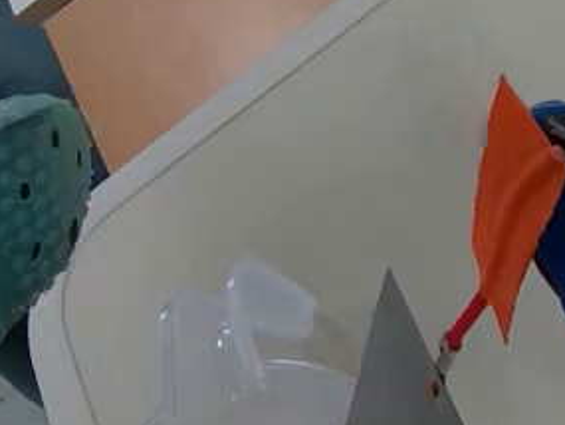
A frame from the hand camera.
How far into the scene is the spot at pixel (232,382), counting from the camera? 12 inches
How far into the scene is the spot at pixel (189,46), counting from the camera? 28 inches
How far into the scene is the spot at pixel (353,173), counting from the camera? 12 inches
